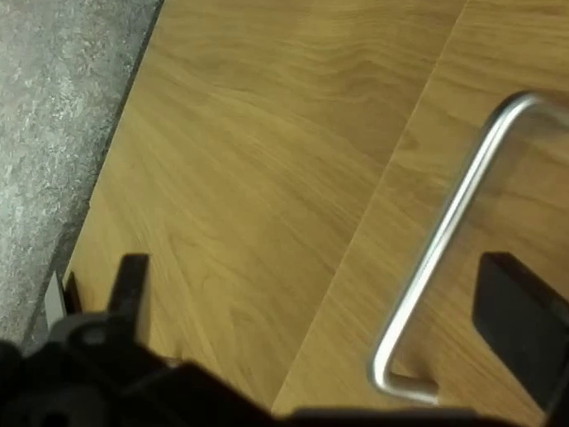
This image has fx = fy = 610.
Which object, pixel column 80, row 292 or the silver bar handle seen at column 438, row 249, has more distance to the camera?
pixel column 80, row 292
